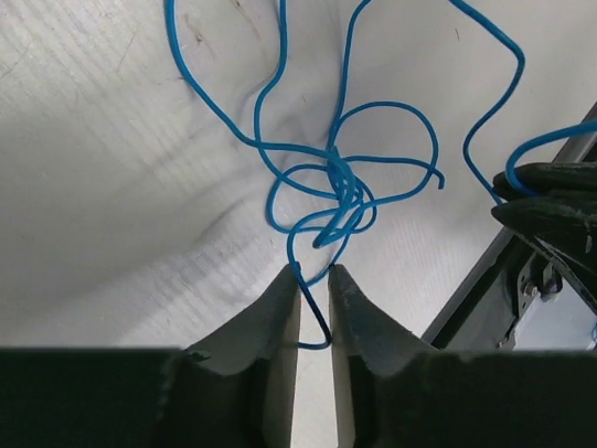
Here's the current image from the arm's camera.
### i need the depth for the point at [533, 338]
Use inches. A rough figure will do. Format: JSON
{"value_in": 19}

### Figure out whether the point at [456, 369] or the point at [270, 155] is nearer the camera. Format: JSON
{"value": "point at [456, 369]"}

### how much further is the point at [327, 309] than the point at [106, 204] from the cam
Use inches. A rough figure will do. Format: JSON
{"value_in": 3}

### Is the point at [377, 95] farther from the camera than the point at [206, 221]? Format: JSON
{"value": true}

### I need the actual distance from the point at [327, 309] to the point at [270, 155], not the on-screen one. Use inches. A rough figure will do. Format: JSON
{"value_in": 3}

